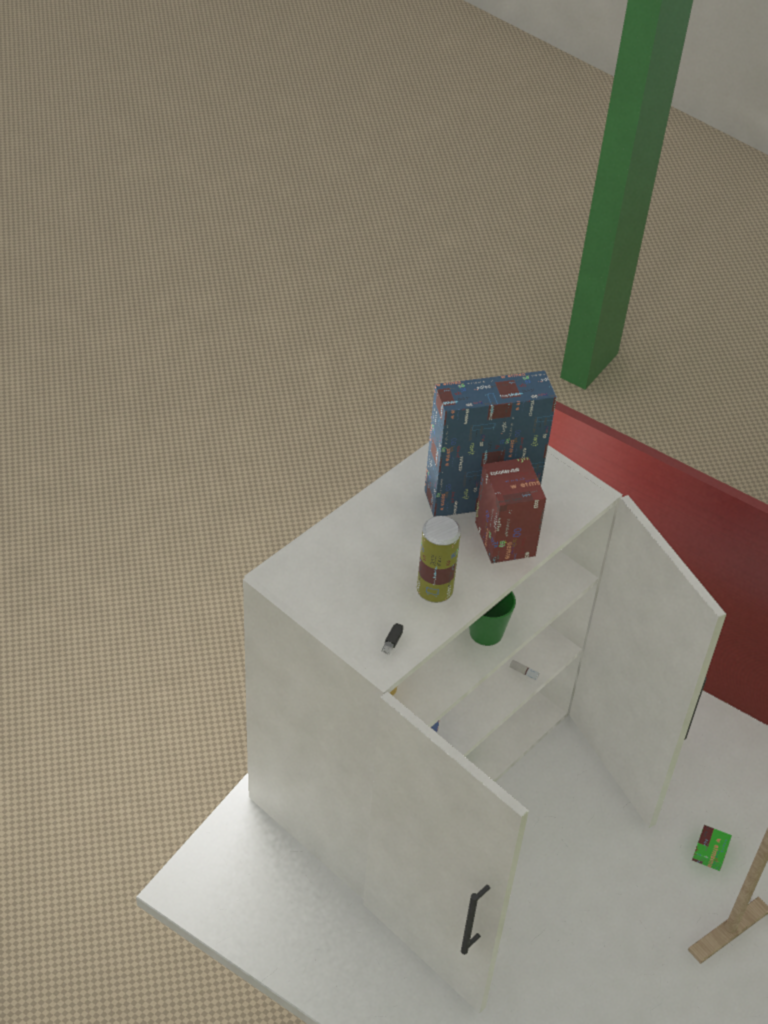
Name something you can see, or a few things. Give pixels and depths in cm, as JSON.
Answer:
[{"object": "can", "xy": [438, 559], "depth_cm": 218.6}]

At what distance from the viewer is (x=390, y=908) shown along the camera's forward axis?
2.50 metres

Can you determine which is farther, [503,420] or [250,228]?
[250,228]

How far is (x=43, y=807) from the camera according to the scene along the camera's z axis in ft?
11.18

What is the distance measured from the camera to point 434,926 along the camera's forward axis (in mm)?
2408

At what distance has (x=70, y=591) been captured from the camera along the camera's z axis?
12.503ft

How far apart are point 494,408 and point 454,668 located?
1.421ft

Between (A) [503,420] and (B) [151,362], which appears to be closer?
(A) [503,420]

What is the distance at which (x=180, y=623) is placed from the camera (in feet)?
12.34

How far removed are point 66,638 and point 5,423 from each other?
75.2 cm

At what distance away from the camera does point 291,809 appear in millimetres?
2593

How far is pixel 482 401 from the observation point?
87.57 inches

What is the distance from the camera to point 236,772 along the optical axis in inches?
137.42

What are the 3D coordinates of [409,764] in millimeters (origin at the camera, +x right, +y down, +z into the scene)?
(35, 349, 2187)

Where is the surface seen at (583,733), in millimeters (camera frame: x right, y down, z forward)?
(355, 394, 2812)

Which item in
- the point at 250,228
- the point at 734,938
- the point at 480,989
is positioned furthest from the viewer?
the point at 250,228

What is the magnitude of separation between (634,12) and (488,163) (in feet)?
5.03

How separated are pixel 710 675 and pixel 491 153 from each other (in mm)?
2527
